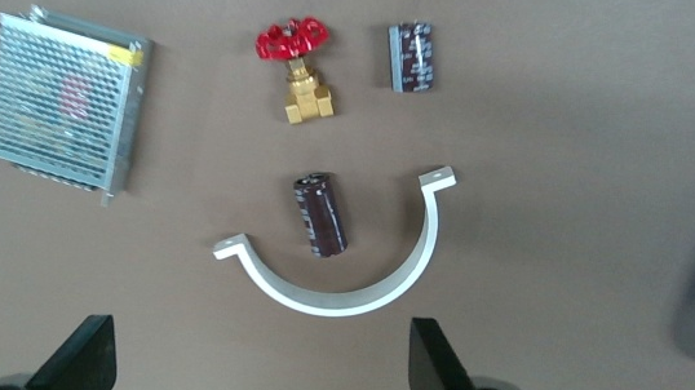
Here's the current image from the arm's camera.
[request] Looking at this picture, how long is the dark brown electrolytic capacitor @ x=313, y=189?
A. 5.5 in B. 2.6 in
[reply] B
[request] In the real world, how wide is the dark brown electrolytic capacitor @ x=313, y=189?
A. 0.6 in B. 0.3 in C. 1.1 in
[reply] C
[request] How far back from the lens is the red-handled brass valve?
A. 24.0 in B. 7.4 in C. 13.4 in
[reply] C
